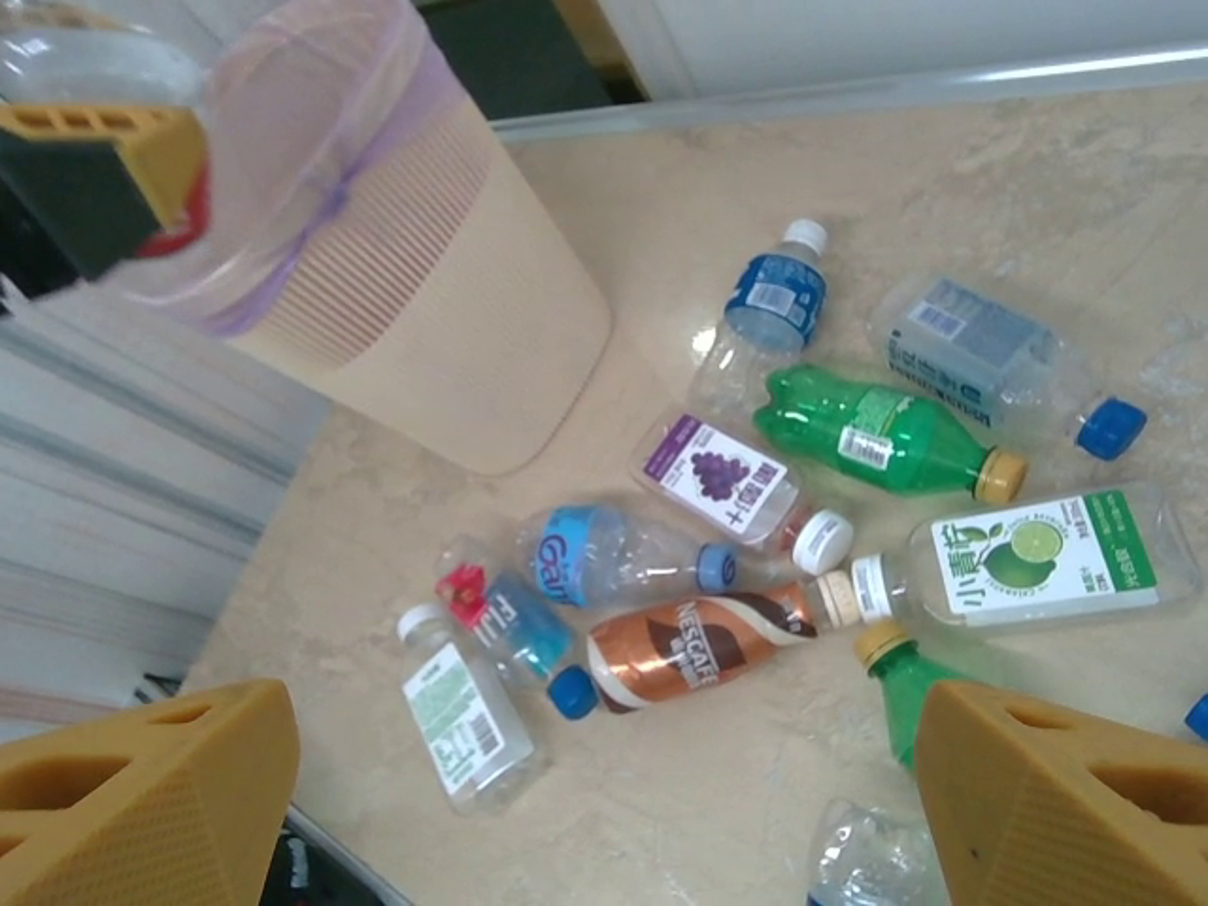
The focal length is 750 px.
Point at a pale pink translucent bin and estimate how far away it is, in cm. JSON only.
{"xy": [472, 321], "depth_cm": 51.6}
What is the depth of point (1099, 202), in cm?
49.1
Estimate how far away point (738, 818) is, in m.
0.43
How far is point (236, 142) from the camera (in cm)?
55.2
